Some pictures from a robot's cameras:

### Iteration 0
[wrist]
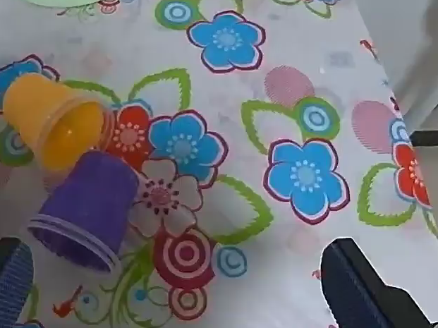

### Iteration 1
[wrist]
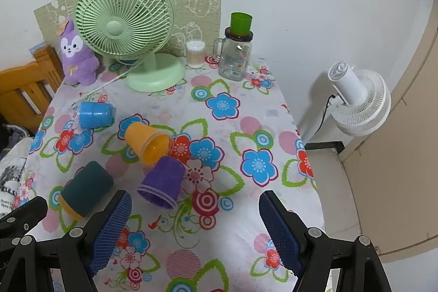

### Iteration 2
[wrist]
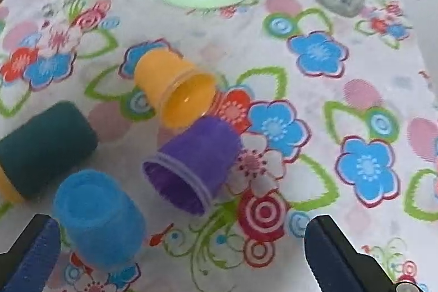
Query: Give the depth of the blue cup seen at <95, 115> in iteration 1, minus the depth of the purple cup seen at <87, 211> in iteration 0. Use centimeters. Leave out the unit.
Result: 10.4
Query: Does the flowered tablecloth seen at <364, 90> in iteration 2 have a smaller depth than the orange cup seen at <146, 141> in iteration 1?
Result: no
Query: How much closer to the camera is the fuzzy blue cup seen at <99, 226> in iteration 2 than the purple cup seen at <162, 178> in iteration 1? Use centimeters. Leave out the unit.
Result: 5.7
